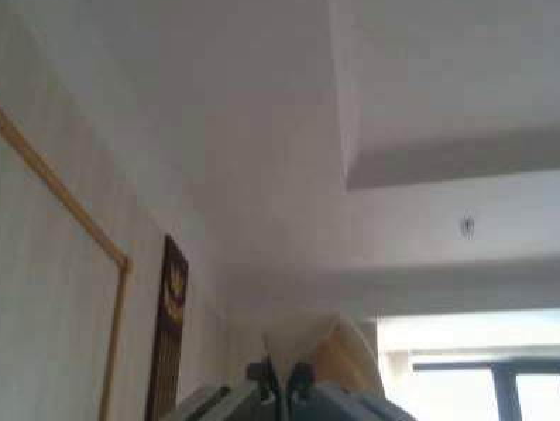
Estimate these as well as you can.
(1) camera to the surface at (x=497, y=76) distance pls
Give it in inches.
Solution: 86.0 inches
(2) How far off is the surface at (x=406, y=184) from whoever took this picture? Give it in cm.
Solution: 256.7 centimetres
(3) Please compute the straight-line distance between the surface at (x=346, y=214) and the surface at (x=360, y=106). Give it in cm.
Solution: 62.1 centimetres
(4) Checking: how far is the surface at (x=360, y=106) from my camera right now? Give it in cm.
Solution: 234.9 centimetres
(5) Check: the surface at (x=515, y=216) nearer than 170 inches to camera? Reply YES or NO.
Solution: YES
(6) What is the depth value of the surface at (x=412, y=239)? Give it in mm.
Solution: 3023 millimetres
